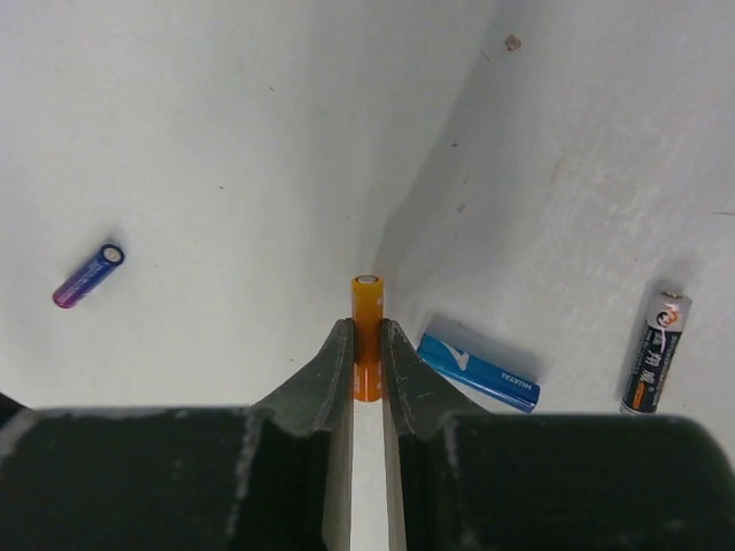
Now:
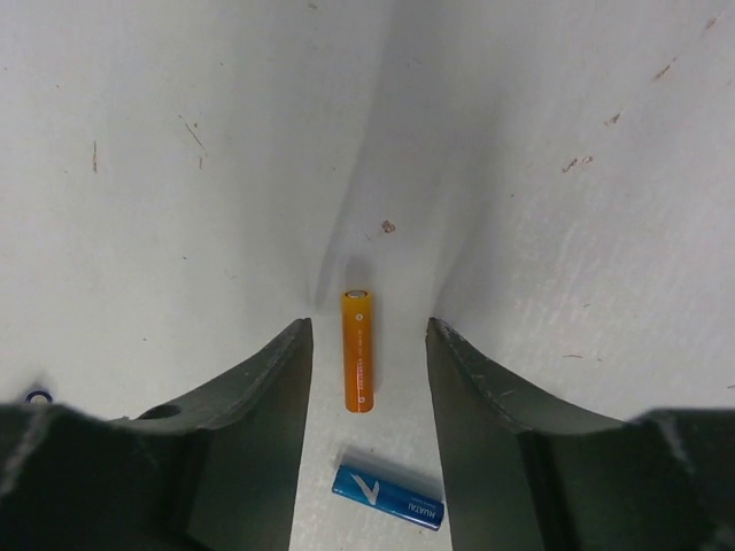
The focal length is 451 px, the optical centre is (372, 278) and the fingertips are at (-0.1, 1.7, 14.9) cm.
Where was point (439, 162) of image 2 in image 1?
out of view
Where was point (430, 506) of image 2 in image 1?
[523, 385]
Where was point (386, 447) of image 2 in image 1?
[476, 320]
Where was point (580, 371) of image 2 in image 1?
[733, 232]
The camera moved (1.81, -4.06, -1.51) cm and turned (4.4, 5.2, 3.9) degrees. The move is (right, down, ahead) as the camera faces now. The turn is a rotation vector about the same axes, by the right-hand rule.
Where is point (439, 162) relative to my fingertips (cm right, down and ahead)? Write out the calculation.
Same point in image 1: out of view, so can't triangulate
Depth by eye ≈ 13.5 cm
Right of the camera = (x − centre x) × depth / focal length = (439 − 372) × 13.5 / 451 = 2.0 cm
Down from the camera = (y − centre y) × depth / focal length = (162 − 278) × 13.5 / 451 = -3.5 cm
Offset = (right, down, depth) − fingertips = (2.0, -3.5, 13.5) − (-0.1, 1.7, 14.9) = (2.1, -5.2, -1.4) cm
Is that point where the fingertips would close? no
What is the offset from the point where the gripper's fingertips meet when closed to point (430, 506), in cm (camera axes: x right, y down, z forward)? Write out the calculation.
Same point in image 1: (523, 385)
Lens distortion: small
Without the rotation = (523, 385) rotated by (-4.4, -5.2, -3.9) degrees = (489, 410)
Parallax in y = 410 − 506 = -96 px
Pixels from centre = 410 − 278 = 132 px
Depth = (focal length × move down − pixels from centre × move ahead) / parallax = (451 × (-4.06) − 132 × (-1.51)) / (-96) = (-1831.06 − (-199.32)) / (-96) = -1631.74 / (-96) = 17.0 cm
Right of the camera = (x − centre x) × depth / focal length = (430 − 372) × 17.0 / 451 = 2.2 cm
Down from the camera = (y − centre y) × depth / focal length = (506 − 278) × 17.0 / 451 = 8.6 cm
Offset = (right, down, depth) − fingertips = (2.2, 8.6, 17.0) − (-0.1, 1.7, 14.9) = (2.3, 6.9, 2.1) cm
Is that point where the fingertips would close? no
